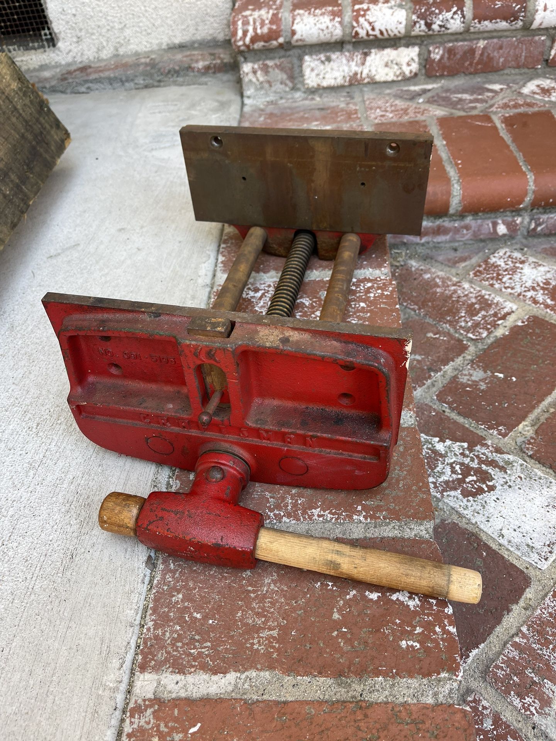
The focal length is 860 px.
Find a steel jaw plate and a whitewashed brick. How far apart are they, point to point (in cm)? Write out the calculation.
Steel jaw plate: at (265, 394), depth ≈ 69.1 cm
Whitewashed brick: at (360, 66), depth ≈ 118.1 cm
Gap in the image plane ≈ 45.1 cm
Depth gap = 118.1 − 69.1 = 49.0 cm
Total distance = √(gap in the image plane² + depth gap²) = √(45.1² + 49.0²) = 66.6 cm
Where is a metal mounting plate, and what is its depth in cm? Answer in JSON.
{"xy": [309, 177], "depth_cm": 85.6}
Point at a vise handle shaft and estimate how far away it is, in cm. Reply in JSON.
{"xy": [330, 556], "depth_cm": 63.8}
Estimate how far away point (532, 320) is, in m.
0.892
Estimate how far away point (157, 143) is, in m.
1.162
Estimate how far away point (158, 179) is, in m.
1.085
